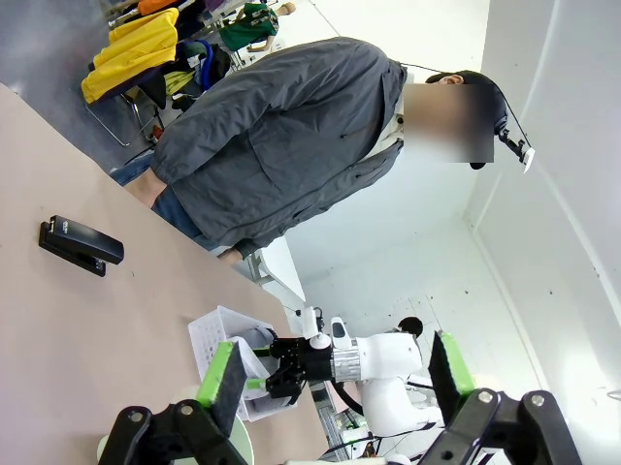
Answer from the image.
(1) I'm trying to tell which is farther from the camera, the spot at pixel (481, 317) or the spot at pixel (486, 17).
Solution: The spot at pixel (481, 317).
(2) Distance from the spot at pixel (591, 327) to the spot at pixel (486, 17)? Round it.
Solution: 2.3 metres.
(3) What depth would a depth sensor at the camera report for the spot at pixel (591, 327)? Round it.
Solution: 1.8 metres.
(4) Give me the difference in range between the spot at pixel (614, 233) and the spot at pixel (243, 201), the first being farther. Round it.
Solution: 0.6 metres.
(5) Depth of the spot at pixel (500, 363) from the viewer? Round it.
Solution: 2.9 metres.
